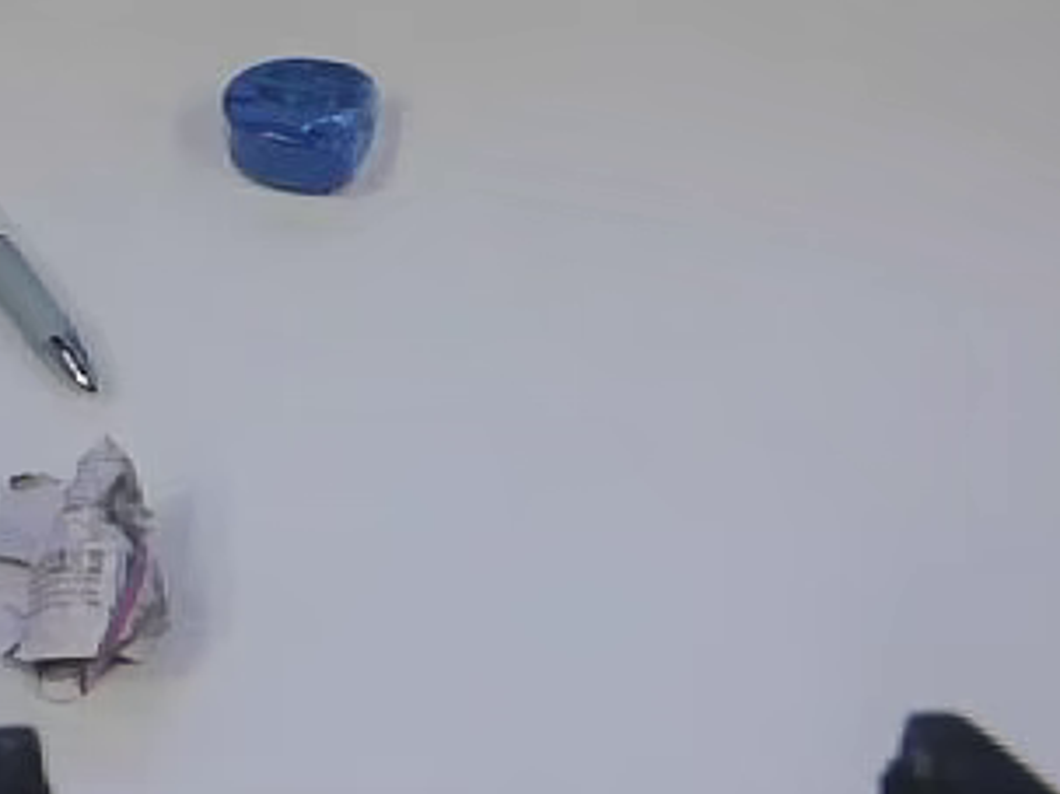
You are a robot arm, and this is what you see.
**Question:** How wide does the hand have to open to take the blue pencil sharpener at [302, 110], in centimetres? Number only.
**Answer:** 3.9

